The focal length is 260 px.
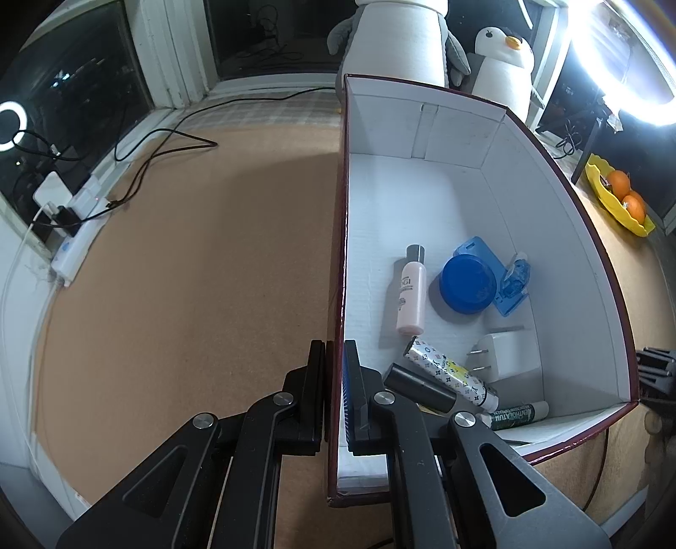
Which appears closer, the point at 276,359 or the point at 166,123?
the point at 276,359

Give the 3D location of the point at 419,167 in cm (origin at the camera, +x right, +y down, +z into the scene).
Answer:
(10.1, -13.3, 27.5)

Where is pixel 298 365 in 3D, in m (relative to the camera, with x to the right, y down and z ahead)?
(-0.024, 0.059, 0.173)

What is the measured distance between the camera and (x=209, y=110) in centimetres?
37.6

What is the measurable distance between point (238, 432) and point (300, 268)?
15.3cm

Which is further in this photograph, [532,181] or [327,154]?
[327,154]

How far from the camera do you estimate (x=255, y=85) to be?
401 mm

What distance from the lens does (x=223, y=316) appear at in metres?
0.189

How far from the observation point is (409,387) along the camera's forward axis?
154mm

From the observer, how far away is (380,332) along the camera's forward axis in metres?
0.184

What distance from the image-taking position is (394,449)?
5.7 cm

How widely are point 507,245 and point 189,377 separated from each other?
31.4 centimetres

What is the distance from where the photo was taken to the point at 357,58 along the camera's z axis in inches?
10.62

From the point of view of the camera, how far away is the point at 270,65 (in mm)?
388

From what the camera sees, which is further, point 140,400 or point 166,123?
point 166,123

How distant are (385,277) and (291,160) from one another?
181mm

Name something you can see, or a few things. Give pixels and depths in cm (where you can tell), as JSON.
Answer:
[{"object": "blue round lid", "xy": [467, 284], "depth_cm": 18.7}, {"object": "pink bottle", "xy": [409, 295], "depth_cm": 18.3}, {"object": "white charger", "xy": [504, 355], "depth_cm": 15.1}, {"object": "power strip", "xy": [72, 235]}, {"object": "patterned tube", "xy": [448, 372], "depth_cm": 15.2}]

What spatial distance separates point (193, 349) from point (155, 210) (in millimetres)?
183
